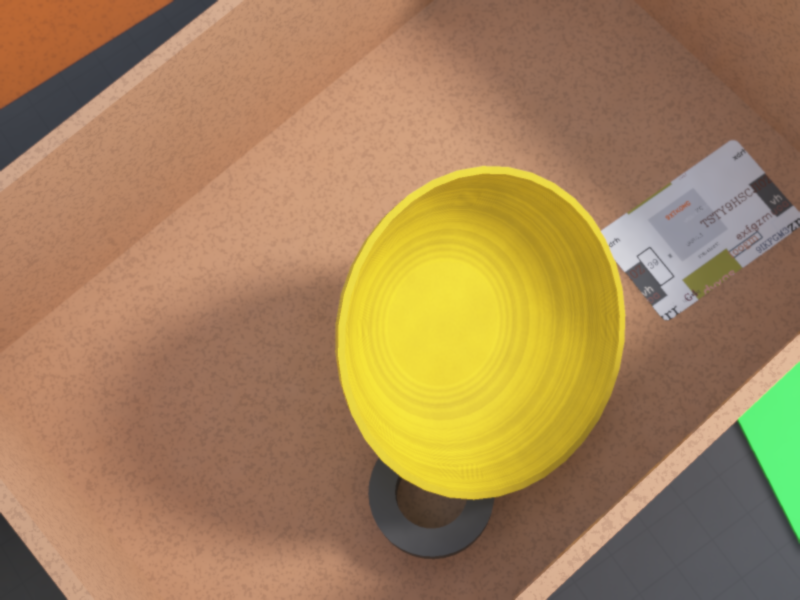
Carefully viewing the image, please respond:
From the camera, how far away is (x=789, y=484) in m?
0.531

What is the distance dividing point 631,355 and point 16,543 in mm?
299

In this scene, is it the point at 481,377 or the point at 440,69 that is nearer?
the point at 481,377

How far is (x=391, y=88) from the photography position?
0.591 m

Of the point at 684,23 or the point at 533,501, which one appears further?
the point at 684,23

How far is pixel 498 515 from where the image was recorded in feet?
1.737

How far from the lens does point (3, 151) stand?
0.598 m

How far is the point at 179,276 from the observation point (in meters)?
0.568

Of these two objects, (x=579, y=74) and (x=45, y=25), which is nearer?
(x=579, y=74)

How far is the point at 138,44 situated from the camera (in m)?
0.611

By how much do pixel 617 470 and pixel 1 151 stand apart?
0.346 metres

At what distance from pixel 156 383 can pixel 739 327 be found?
0.276 m

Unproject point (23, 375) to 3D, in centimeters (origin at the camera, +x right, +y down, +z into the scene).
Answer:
(-18.0, 3.6, 55.8)

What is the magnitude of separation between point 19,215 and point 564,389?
24.7 centimetres

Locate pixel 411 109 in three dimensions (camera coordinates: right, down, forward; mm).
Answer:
(6, -96, 588)

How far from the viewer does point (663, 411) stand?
21.24 inches

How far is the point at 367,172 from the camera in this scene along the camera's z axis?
1.900ft

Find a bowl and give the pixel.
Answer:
[480, 332]
